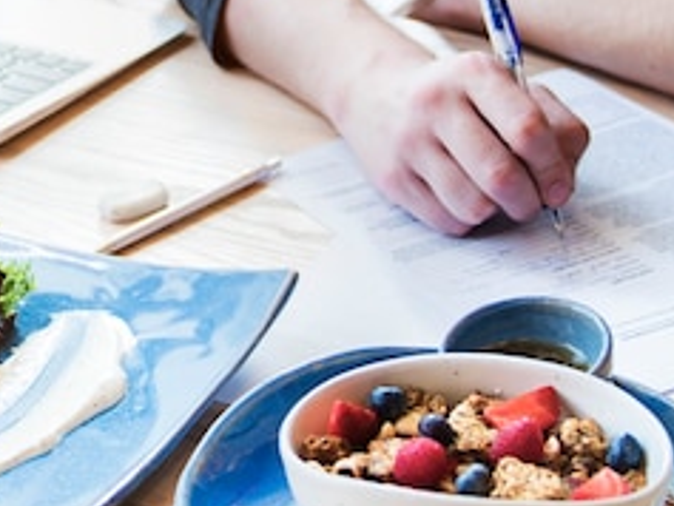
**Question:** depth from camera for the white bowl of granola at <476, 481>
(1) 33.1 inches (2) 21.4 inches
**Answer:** (1) 33.1 inches

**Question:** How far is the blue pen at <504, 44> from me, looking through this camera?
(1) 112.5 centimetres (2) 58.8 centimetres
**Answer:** (1) 112.5 centimetres

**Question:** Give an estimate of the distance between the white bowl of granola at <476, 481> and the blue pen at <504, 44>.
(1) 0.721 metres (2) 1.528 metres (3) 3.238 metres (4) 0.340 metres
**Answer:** (4) 0.340 metres

